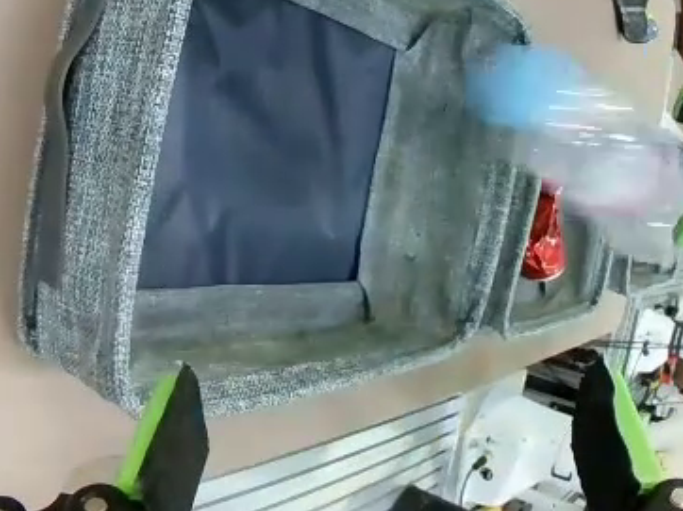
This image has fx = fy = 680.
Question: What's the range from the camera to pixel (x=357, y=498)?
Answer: About 0.839 m.

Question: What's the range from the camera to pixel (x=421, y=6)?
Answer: About 0.424 m.

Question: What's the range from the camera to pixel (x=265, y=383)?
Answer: About 0.301 m.

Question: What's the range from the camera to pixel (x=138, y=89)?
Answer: About 0.216 m.

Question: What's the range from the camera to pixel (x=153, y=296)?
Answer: About 0.332 m.

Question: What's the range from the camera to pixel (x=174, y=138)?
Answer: About 0.321 m.

